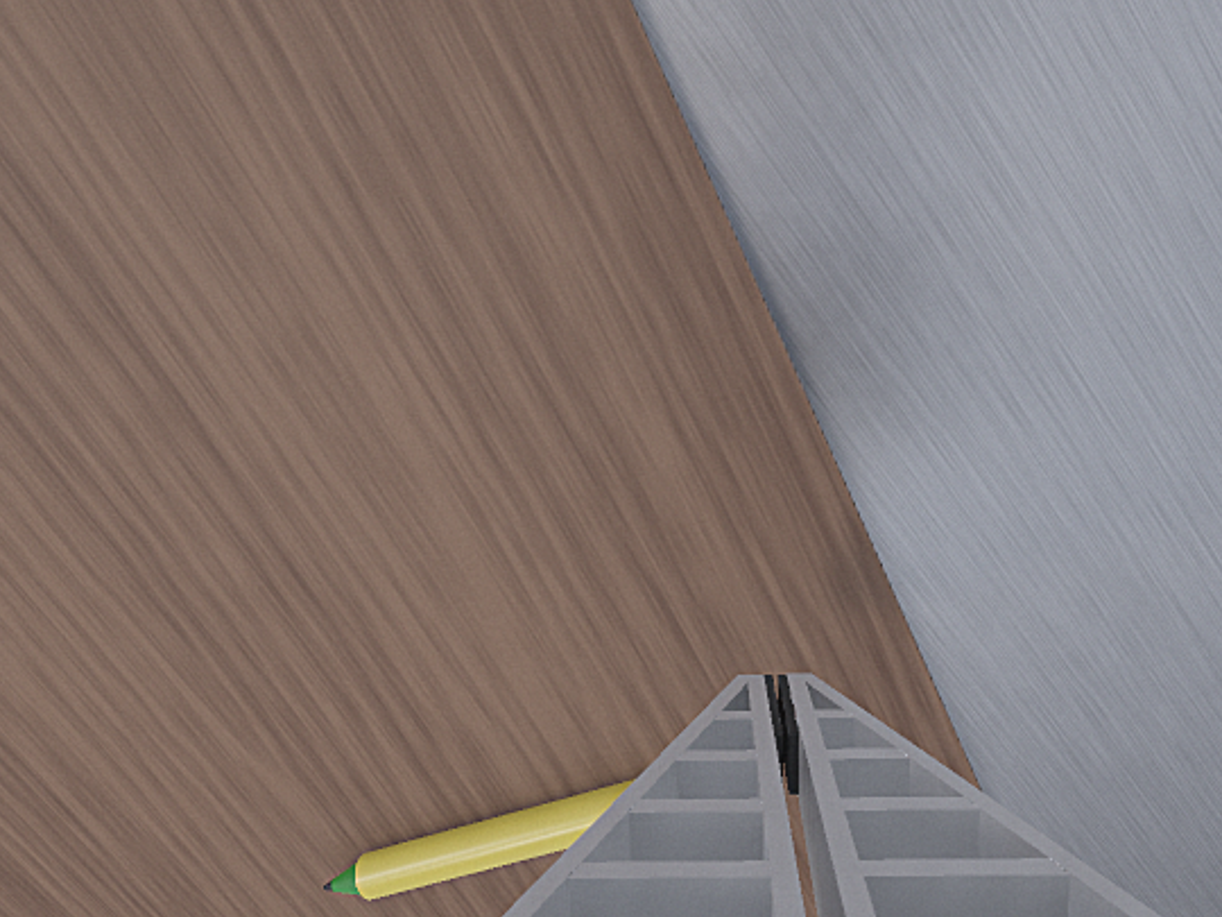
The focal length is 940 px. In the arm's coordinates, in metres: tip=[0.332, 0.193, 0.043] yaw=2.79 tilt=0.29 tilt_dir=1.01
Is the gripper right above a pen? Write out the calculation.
Pen: at (476, 845)
Going straight down, the gripper lands at: (773, 605)
Offset right in the image ≈ -0.063 m
Offset up in the image ≈ -0.057 m
Image right, in the arm's axes = (cos(yaw), sin(yaw)) = (cos(2.79), sin(2.79)) = (-0.939, 0.344)
Image up, in the arm's axes = (-sin(yaw), cos(yaw)) = (-0.344, -0.939)
Move = offset right × image right + offset up × image up = -0.063 × (-0.939, 0.344) + (-0.057) × (-0.344, -0.939) = (0.079, 0.032) m
Goal = tip + move = (0.332, 0.193) + (0.079, 0.032) = (0.411, 0.225) m
Distance to move = √(0.079² + 0.032²) = 0.085 m
Lined up (within 0.02 m)? 0.085 ≥ 0.02, so no
